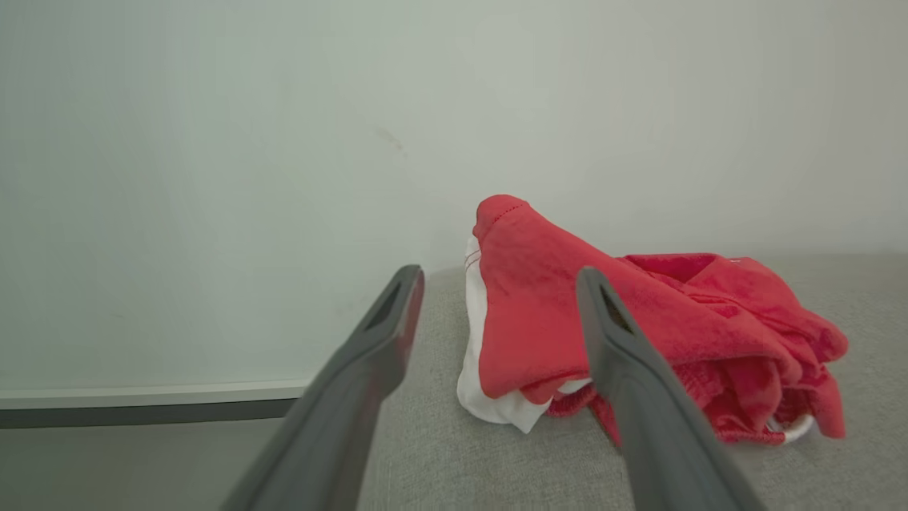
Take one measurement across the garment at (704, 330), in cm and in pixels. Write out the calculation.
Actual span ~ 19.7 cm
Edge pixels: (467, 309), (847, 343)
Span in the image = sqrt((847 - 467)**2 + (343 - 309)**2) = 382 px
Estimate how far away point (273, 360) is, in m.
0.558
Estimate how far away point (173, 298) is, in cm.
48.7
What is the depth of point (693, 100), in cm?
49.8
